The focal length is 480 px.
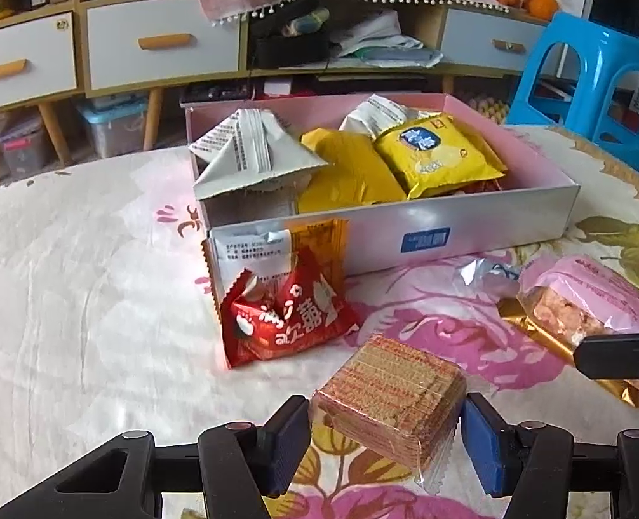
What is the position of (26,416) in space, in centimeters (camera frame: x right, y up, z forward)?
(-14.5, -7.1, 19.0)

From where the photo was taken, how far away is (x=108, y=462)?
82 mm

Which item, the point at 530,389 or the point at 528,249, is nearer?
the point at 530,389

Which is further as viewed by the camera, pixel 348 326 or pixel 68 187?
pixel 68 187

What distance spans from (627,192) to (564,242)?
17.3 cm

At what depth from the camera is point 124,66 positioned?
969 millimetres

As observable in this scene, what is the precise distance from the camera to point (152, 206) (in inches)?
13.23

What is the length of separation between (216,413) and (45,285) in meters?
0.151

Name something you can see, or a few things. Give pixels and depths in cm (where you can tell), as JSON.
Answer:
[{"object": "blue stool", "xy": [599, 86], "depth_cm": 96.9}, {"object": "small blue-silver wrapper", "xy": [485, 273], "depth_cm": 24.4}, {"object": "gold bar", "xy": [542, 337]}, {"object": "red snack bag", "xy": [288, 321], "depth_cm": 21.2}]

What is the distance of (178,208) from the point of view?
33.7cm

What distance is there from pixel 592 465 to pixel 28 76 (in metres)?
1.181

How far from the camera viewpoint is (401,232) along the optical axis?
26.7 centimetres

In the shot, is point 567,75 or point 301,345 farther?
point 567,75

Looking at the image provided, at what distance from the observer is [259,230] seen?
0.782 ft

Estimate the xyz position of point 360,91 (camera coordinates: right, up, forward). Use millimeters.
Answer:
(100, 455, 1223)

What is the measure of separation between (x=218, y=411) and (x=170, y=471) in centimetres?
11.8

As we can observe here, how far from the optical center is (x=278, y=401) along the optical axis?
20.8cm

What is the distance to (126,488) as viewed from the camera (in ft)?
0.231
